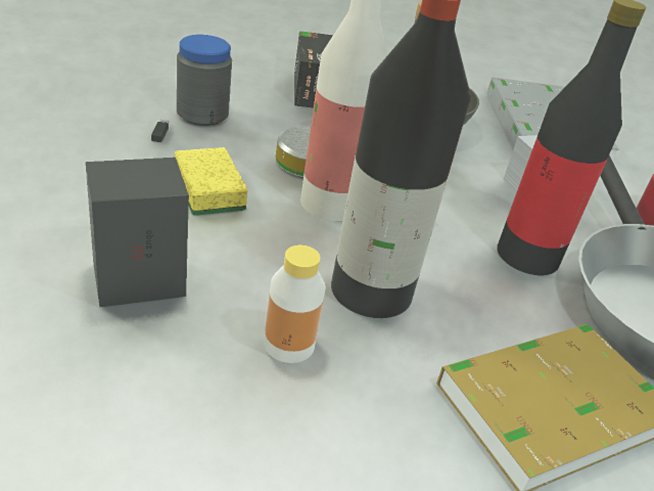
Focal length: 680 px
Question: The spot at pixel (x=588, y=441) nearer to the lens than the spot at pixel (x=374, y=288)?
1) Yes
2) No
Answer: 1

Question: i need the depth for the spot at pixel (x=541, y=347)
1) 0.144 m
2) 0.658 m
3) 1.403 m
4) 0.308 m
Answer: 2

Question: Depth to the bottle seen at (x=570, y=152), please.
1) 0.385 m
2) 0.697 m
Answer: 2

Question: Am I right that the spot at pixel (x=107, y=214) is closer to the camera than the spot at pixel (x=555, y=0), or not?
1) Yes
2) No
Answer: 1

